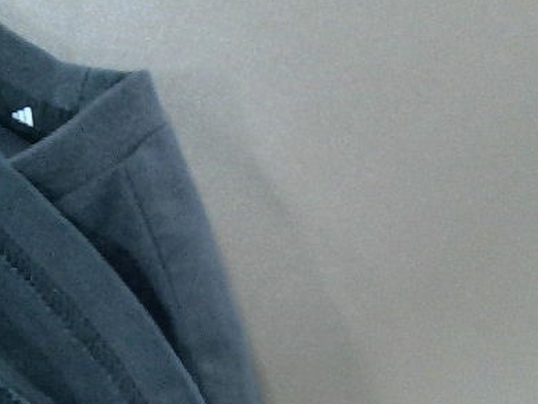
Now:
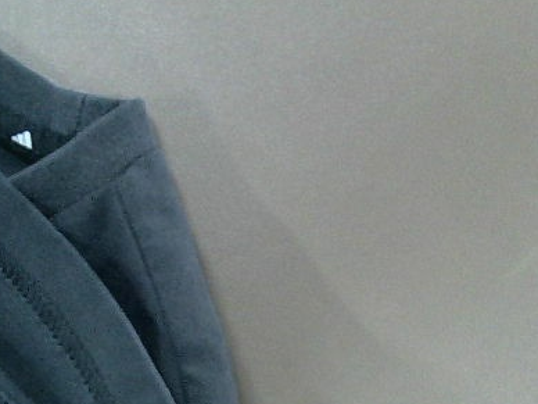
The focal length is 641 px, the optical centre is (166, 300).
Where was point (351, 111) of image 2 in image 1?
[421, 129]
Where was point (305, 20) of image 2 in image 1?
[371, 32]
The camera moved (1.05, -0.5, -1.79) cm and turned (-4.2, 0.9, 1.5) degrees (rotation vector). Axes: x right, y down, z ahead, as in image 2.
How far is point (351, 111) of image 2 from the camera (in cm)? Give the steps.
Match in image 1: (421, 129)
Lens distortion: small
Without the rotation = (421, 129) rotated by (4.2, -0.9, -1.5) degrees = (410, 72)
Disparity in x = 410 − 351 = 59 px
Pixels from centre = 410 − 166 = 244 px
Depth = (focal length × move right − pixels from centre × move ahead) / disparity = (641 × 1.05 − 244 × (-1.79)) / 59 = (673.05 − (-436.76)) / 59 = 1109.81 / 59 = 18.8 cm
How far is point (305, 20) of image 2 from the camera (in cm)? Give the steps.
Match in image 1: (371, 32)
Lens distortion: small
Without the rotation = (371, 32) rotated by (4.2, -0.9, -1.5) degrees = (359, -29)
Disparity in x = 359 − 305 = 54 px
Pixels from centre = 359 − 166 = 193 px
Depth = (focal length × move right − pixels from centre × move ahead) / disparity = (641 × 1.05 − 193 × (-1.79)) / 54 = (673.05 − (-345.47)) / 54 = 1018.52 / 54 = 18.9 cm
